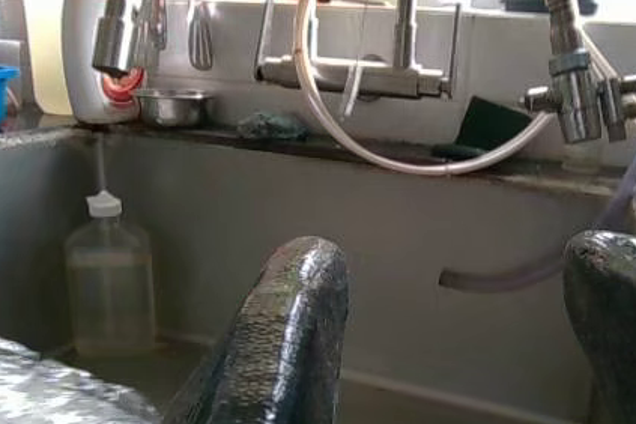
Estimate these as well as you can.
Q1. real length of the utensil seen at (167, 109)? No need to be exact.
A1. about 7 cm

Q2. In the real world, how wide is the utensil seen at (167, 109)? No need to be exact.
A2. about 4 cm

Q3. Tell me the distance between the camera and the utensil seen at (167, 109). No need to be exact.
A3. about 60 cm

